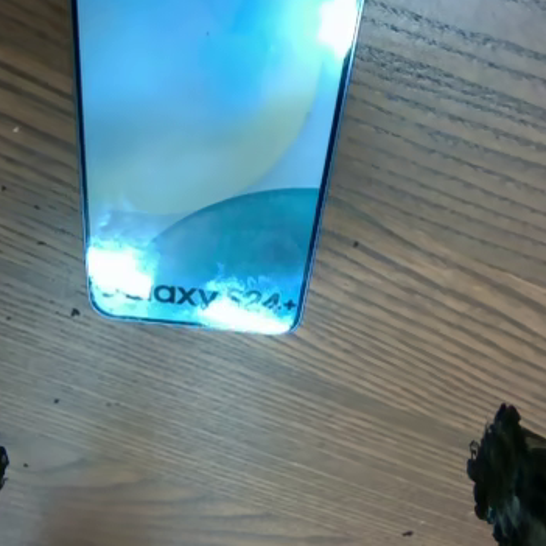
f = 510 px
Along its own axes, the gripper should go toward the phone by 1.1 cm to the left and 4.0 cm up.
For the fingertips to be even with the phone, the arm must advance 7.6 cm.
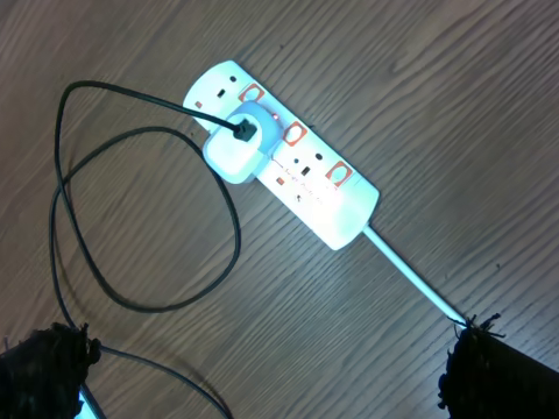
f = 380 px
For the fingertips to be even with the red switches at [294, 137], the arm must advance 26.4 cm.
